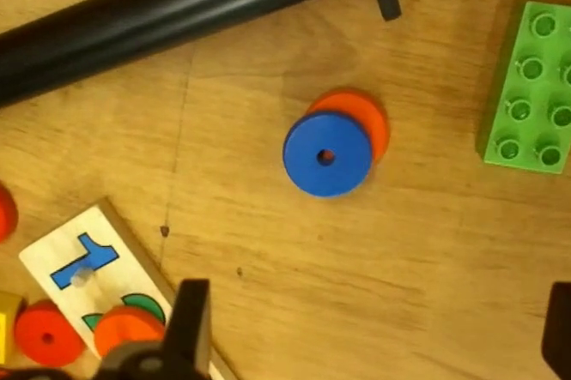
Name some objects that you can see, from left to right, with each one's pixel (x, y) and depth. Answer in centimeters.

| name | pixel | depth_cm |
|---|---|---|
| red disc | [41, 332] | 33.4 |
| orange disc | [120, 325] | 30.9 |
| blue disc | [327, 153] | 27.0 |
| orange disc | [358, 105] | 26.1 |

